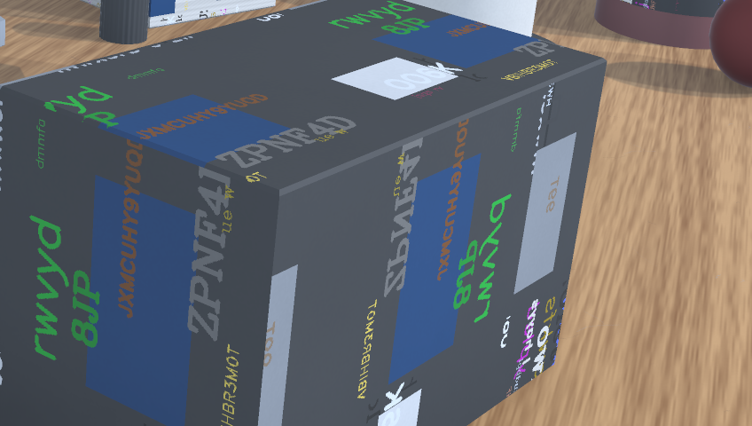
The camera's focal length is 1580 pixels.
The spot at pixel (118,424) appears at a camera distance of 317 millimetres.
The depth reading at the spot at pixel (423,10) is 399 millimetres.
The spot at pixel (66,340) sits 319 millimetres from the camera.
